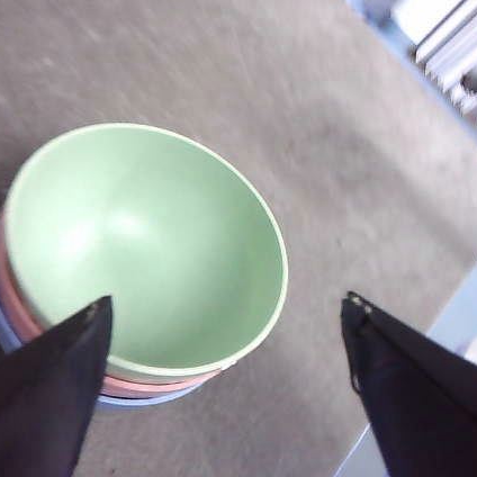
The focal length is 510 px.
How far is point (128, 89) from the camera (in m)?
0.502
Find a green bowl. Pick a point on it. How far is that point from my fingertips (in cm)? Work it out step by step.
Where the fingertips would meet: at (228, 311), depth: about 13.3 cm
Green bowl: at (143, 246), depth: about 36.0 cm
Forward = object depth - fingertip depth = 36.0 - 13.3 = 22.7 cm
Right of the fingertips: about -6.0 cm
Down from the fingertips: about 0.1 cm
Straight-line distance = sqrt(forward^2 + right^2 + down^2) = sqrt(22.7^2 + (-6.0)^2 + 0.1^2) = 23.5 cm
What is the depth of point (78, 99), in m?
0.458
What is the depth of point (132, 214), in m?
0.351
